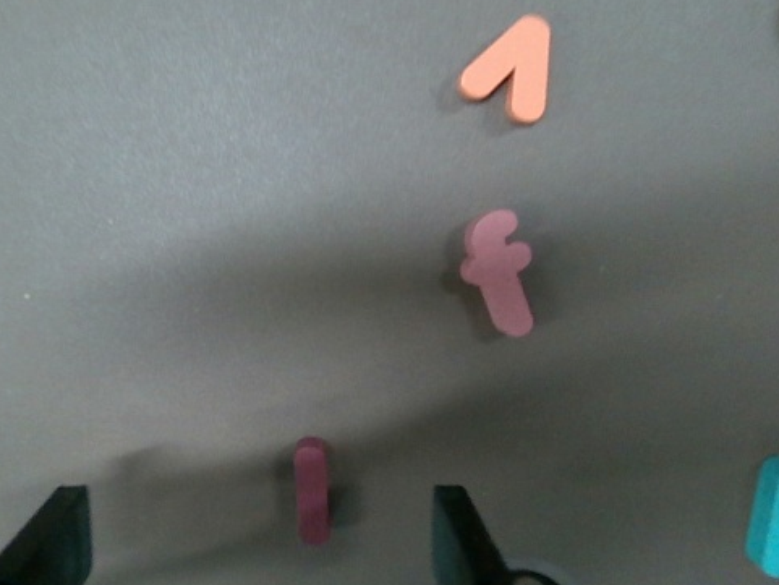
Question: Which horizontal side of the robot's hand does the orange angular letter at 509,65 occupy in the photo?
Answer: Right.

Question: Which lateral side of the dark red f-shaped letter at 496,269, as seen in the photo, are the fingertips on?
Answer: Left.

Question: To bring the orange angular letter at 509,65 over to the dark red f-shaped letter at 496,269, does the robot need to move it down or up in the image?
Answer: Down.

